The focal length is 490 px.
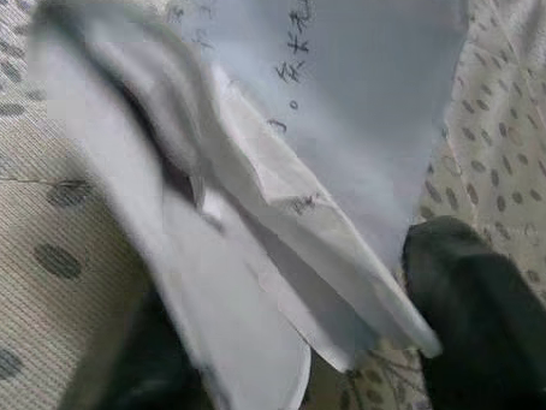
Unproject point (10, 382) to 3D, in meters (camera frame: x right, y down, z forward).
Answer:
(-0.038, 0.026, 0.070)

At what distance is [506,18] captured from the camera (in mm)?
262

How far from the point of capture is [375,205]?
0.096 m

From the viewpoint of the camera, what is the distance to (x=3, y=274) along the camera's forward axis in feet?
0.250

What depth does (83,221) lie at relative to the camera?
0.087 m

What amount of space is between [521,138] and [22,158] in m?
0.192

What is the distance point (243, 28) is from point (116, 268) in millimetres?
58

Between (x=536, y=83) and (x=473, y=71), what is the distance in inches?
2.50

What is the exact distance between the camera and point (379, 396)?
0.328ft

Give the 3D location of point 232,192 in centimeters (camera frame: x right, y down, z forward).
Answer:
(-0.7, -0.2, 8.5)

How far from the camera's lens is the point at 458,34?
0.093 metres

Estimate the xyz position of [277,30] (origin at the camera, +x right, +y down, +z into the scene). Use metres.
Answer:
(0.001, -0.037, 0.103)

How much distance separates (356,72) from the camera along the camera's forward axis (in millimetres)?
99

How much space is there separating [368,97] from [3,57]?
7.3 centimetres

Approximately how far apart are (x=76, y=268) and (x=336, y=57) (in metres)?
0.064

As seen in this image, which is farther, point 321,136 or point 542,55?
point 542,55

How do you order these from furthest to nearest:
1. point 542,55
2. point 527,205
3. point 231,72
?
point 542,55 → point 527,205 → point 231,72

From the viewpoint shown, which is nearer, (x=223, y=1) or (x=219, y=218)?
(x=219, y=218)

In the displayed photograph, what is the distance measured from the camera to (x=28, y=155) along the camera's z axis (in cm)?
8.8

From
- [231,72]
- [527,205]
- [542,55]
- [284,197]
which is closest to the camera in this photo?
[284,197]

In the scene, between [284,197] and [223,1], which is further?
[223,1]

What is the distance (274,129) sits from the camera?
97mm
